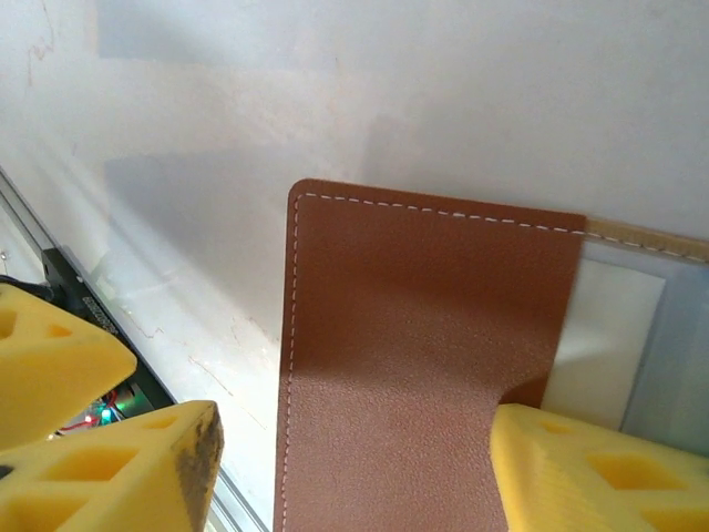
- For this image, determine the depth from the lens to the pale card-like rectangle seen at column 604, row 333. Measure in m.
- roughly 0.080 m
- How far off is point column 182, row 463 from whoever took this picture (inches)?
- roughly 3.0 in
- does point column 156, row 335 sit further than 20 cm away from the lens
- yes
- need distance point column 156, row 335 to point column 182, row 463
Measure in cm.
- roughly 18.5 cm
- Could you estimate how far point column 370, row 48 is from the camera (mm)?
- roughly 98 mm
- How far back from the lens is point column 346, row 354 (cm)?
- roughly 11.1 cm
